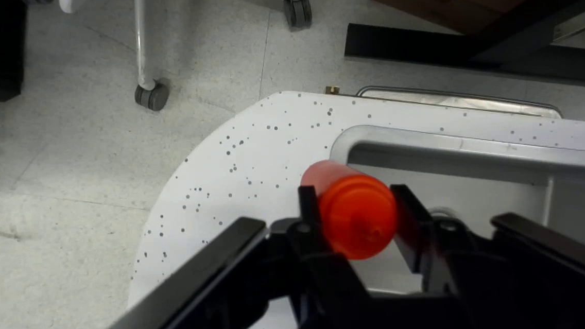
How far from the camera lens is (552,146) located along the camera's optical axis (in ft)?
1.016

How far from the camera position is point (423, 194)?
37.9 cm

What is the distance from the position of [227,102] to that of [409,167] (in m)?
0.572

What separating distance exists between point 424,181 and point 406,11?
587 millimetres

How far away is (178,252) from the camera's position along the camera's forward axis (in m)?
0.322

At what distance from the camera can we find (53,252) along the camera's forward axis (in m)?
0.883

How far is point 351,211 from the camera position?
148mm

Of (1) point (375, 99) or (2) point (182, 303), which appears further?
(1) point (375, 99)

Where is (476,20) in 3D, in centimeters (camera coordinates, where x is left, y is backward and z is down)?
(-36.6, -75.7, -28.7)

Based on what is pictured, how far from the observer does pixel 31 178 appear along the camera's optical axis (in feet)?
2.882

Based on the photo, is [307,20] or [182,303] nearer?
[182,303]

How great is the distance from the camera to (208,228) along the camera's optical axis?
0.321 m

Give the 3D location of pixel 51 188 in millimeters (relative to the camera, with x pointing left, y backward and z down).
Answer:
(558, -879, 56)

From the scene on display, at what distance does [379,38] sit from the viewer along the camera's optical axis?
0.831 metres

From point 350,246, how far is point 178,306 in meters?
0.078

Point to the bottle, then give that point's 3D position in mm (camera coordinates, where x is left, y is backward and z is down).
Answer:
(358, 216), at (-26, -149, 21)

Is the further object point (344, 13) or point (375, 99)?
point (344, 13)

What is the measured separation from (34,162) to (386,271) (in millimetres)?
859
